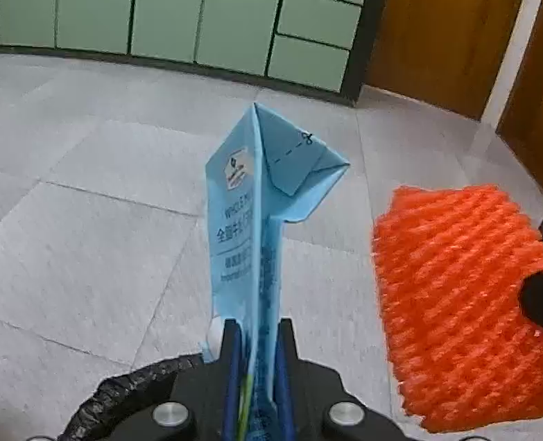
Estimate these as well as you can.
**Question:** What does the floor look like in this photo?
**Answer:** The floor is made of light grey tiles with thin dark lines between them.

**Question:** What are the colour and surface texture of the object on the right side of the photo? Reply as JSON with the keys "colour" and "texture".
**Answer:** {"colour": "orange-red", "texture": "bumpy"}

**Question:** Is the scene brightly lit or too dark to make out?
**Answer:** Brightly lit

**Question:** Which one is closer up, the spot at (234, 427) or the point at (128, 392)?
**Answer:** spot at (234, 427)

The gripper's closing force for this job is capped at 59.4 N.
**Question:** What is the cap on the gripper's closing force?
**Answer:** 59.4 N

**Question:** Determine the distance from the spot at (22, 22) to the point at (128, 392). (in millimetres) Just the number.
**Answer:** 2380

